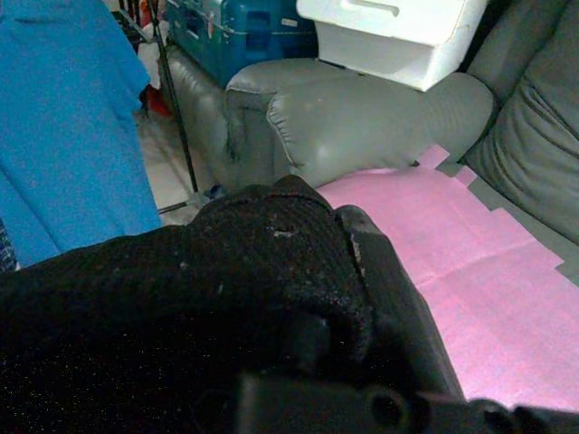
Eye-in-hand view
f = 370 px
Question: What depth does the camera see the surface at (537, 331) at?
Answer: 51.1 cm

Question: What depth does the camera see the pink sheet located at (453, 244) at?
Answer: 61.6 cm

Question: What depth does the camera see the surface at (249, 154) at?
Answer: 88.6 cm

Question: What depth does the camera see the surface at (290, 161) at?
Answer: 68.6 cm

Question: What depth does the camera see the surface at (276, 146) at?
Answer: 73.7 cm

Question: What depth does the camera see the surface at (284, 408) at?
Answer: 6.0 cm

